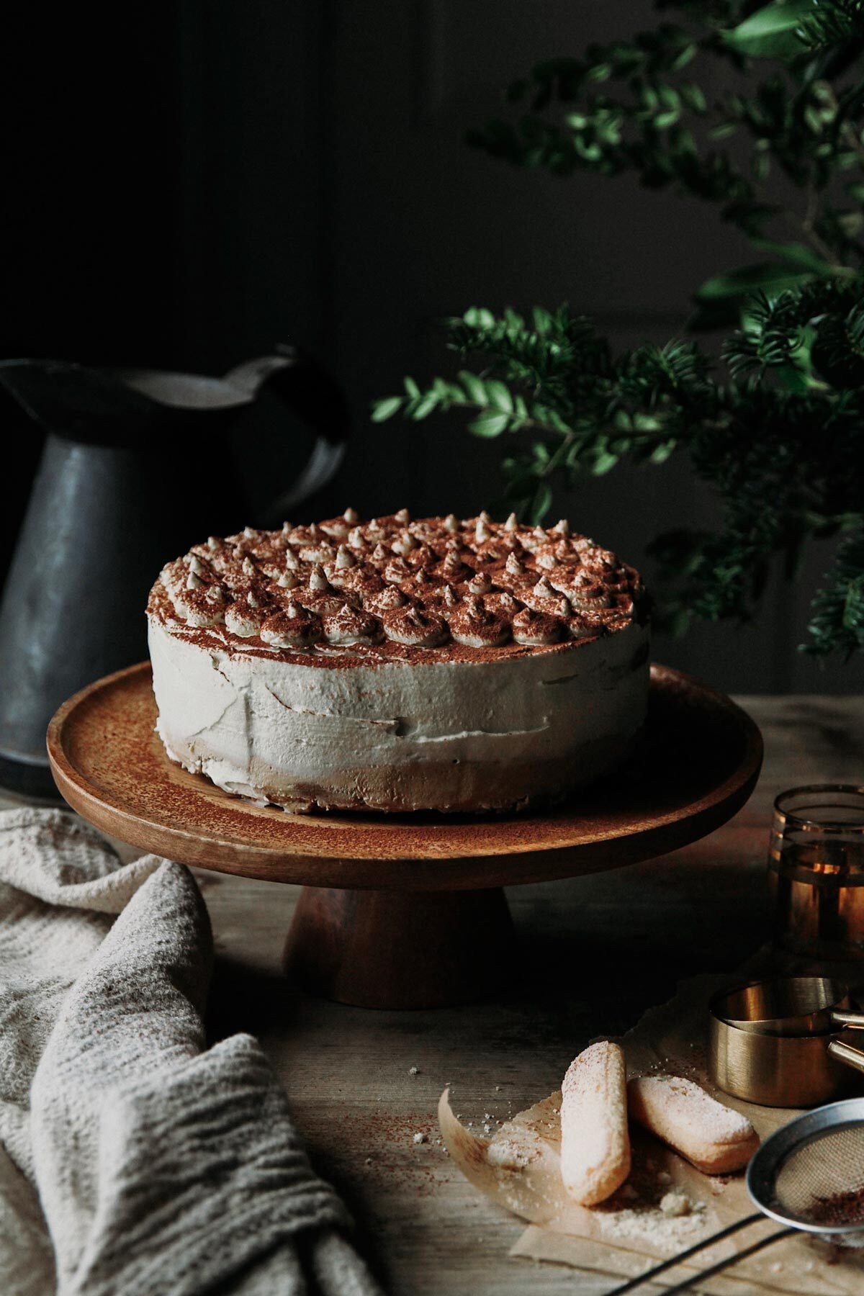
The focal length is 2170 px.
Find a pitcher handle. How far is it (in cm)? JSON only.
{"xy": [304, 403], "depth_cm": 119.5}
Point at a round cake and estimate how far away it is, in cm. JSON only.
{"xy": [400, 661], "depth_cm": 85.2}
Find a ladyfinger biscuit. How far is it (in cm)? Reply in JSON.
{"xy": [595, 1124], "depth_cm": 78.5}
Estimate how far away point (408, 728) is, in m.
0.859
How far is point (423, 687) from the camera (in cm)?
85.5
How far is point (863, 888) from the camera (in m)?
0.944
